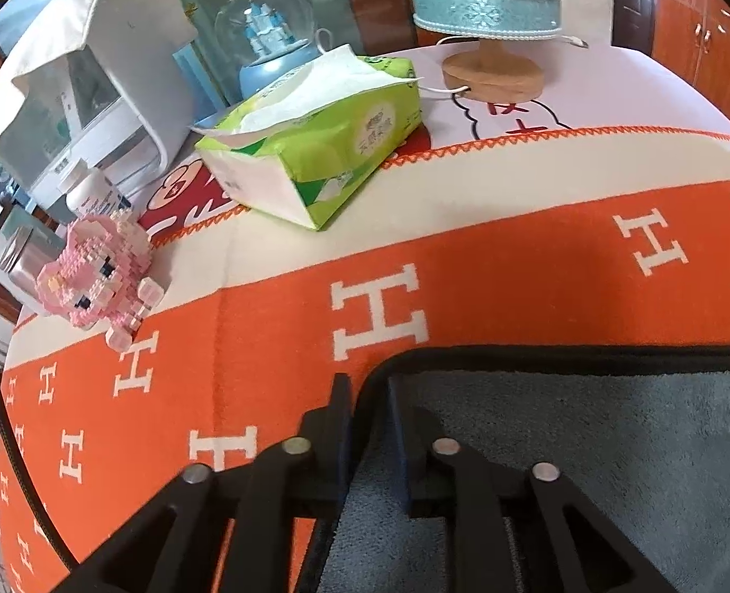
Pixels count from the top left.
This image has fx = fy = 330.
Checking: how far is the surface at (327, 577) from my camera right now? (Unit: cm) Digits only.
9.0

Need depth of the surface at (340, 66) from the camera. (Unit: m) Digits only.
0.181

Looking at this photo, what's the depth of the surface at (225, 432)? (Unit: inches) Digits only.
5.6

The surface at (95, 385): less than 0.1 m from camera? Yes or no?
no

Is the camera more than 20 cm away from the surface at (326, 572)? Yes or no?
no

